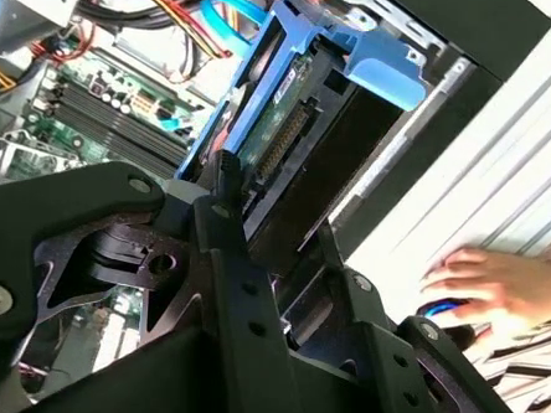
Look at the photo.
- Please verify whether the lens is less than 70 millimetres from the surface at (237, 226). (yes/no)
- No.
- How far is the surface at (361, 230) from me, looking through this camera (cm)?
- Around 31.7 centimetres.
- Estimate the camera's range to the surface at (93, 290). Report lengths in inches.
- Around 4.1 inches.
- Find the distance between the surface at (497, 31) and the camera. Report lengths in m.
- Around 0.267 metres.
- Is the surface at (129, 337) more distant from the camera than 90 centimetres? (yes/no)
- No.
